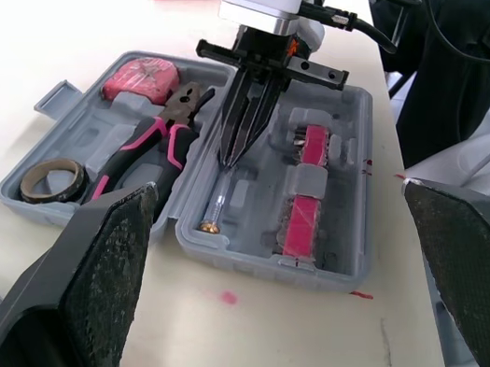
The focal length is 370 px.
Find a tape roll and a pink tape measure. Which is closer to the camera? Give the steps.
Tape roll: pixel (46, 180), depth: about 25.0 cm
Pink tape measure: pixel (139, 79), depth: about 32.0 cm
Depths: 25.0 < 32.0
Closer to the camera: tape roll
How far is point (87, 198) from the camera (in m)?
0.236
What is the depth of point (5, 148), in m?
0.301
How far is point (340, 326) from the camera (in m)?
0.206
